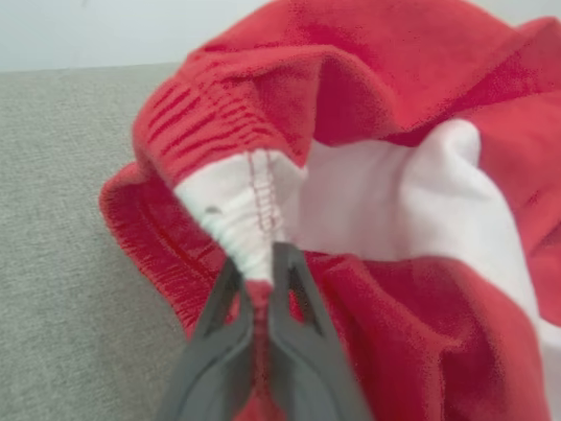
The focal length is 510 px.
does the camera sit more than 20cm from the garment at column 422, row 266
Nope
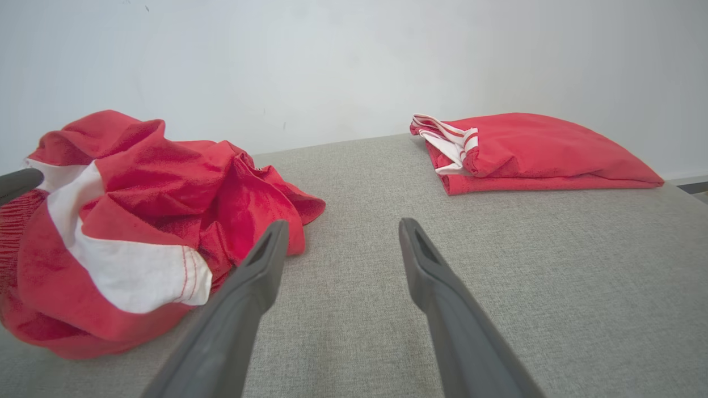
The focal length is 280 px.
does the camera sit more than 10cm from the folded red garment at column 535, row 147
Yep
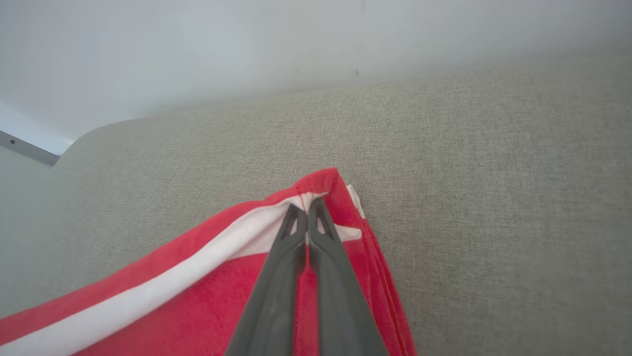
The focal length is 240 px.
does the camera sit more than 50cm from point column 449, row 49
Nope
